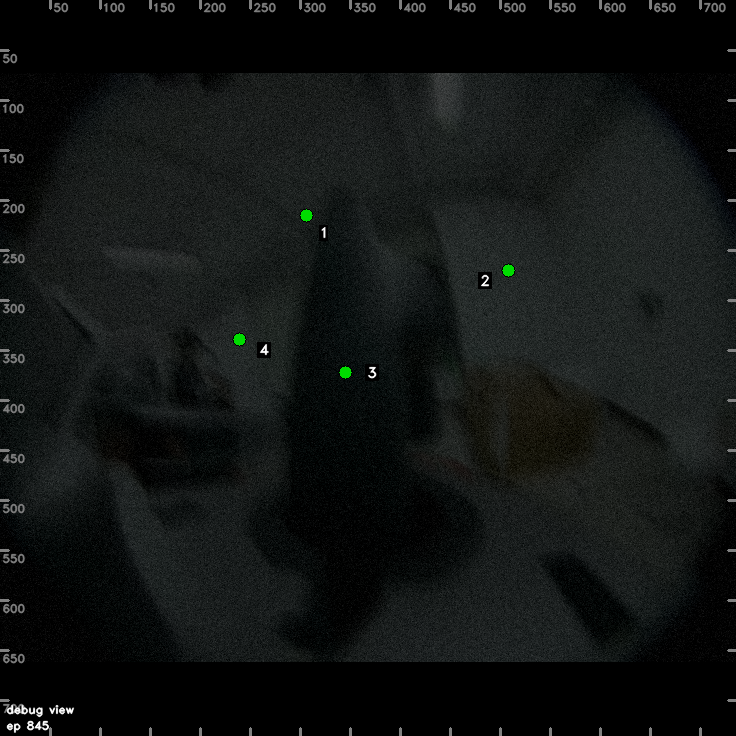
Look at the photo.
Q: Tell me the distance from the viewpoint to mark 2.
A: 1.5 m
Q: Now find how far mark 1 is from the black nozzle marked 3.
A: 2.8 m
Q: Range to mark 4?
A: 2.8 m
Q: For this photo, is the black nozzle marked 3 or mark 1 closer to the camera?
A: The black nozzle marked 3
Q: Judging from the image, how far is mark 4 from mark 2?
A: 4.3 m
